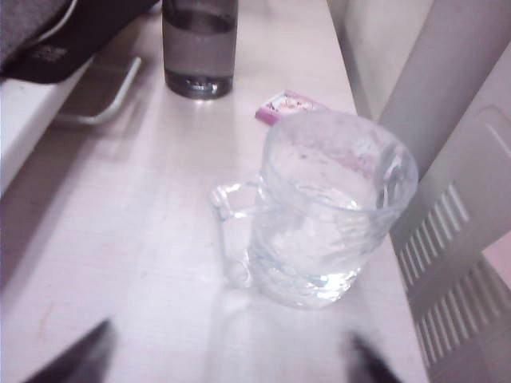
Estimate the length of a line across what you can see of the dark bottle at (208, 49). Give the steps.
True size ≈ 6.8 cm
Opposite edges: (163, 49), (235, 49)
Size in pixels = 235 - 163 = 72 px
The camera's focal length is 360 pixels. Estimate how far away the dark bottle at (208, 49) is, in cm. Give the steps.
Distance from the camera = focal length * true size / size in pixels = 360 * 6.8 / 72 = 34.0 cm
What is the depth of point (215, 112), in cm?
35.5
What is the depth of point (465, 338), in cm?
32.6
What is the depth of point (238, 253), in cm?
24.6
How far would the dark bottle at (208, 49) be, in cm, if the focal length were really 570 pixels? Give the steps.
Distance from the camera = focal length * true size / size in pixels = 570 * 6.8 / 72 = 53.8 cm
